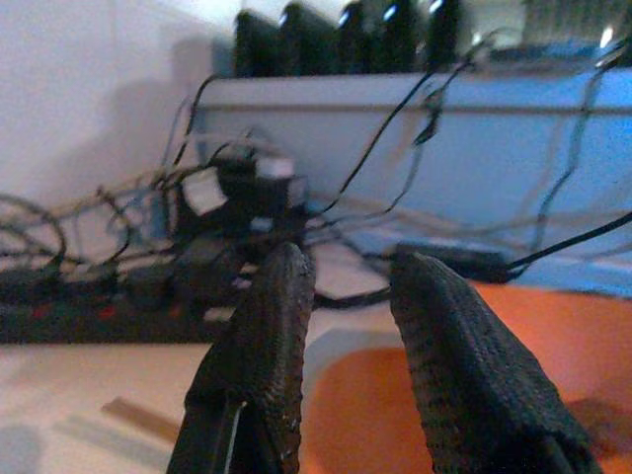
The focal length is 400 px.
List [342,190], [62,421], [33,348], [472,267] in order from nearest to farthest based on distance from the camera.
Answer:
[62,421] < [33,348] < [472,267] < [342,190]

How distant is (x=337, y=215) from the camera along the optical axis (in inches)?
22.27

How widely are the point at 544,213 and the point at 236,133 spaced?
0.45 metres

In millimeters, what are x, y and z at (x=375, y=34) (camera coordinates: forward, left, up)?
(566, -77, 289)

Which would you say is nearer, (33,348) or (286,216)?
(33,348)

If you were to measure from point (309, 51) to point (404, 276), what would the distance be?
0.59 meters

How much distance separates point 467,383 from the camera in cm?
6.1

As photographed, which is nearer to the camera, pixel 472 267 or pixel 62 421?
pixel 62 421

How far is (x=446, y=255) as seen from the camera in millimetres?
475

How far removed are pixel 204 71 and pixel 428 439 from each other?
69.5cm

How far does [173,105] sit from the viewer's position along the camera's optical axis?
0.61 meters

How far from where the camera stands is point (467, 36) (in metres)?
0.51

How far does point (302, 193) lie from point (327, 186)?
4.2 centimetres

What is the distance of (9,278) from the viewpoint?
0.34 meters

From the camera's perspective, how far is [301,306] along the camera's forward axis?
0.08 metres

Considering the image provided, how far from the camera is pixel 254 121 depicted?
0.61 meters

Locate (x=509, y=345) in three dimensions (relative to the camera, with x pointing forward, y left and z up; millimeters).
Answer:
(65, -31, -18)

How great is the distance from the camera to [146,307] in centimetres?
33.5

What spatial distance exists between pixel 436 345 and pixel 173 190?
0.53 m

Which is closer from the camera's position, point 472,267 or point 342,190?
point 472,267

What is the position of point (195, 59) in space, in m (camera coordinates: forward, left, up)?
(0.636, 0.203, 0.284)

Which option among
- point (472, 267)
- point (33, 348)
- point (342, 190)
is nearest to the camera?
point (33, 348)

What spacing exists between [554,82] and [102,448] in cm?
49.8
